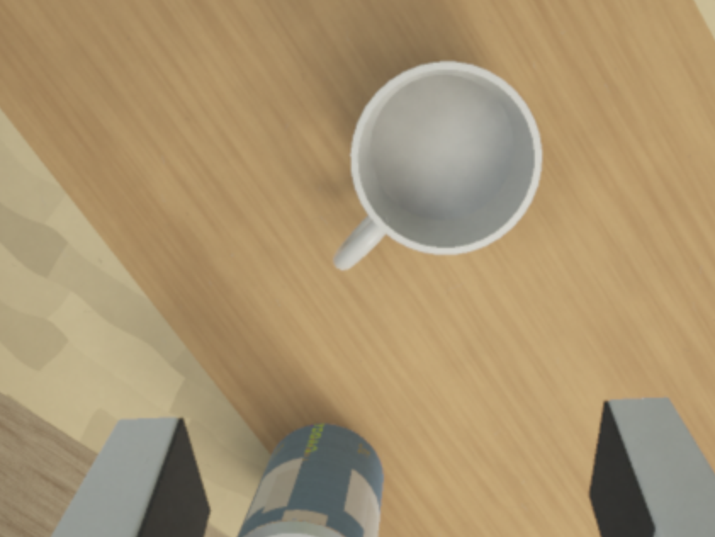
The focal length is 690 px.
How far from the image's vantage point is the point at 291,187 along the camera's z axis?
0.402 m

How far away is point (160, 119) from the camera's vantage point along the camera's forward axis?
1.313 ft

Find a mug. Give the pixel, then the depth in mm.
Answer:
(442, 162), 386 mm

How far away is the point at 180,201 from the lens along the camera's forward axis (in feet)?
1.348

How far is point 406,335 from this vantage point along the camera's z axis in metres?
0.418

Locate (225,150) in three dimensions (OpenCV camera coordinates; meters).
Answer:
(-0.075, -0.067, 0.401)

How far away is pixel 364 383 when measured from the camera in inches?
16.84

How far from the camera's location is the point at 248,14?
1.252 ft

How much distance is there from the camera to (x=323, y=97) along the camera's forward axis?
1.274 feet

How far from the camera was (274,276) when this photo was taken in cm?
41.6
